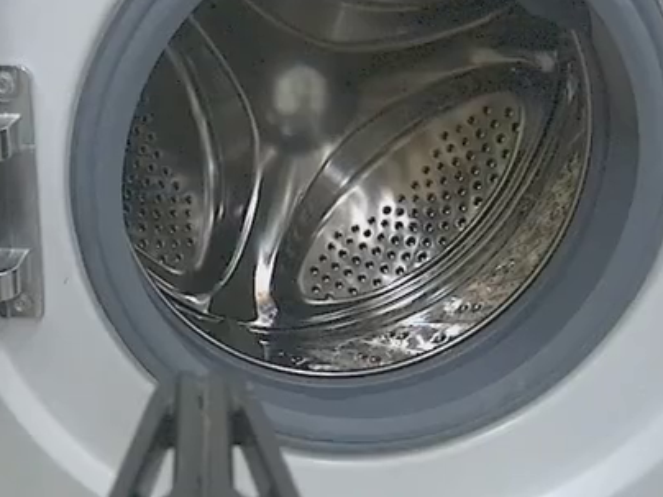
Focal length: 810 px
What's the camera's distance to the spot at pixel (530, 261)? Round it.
Roughly 0.51 meters
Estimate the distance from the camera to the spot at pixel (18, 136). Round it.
Roughly 0.41 meters
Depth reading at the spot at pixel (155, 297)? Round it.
Roughly 0.48 meters
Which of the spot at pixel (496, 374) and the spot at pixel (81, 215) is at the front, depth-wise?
The spot at pixel (81, 215)
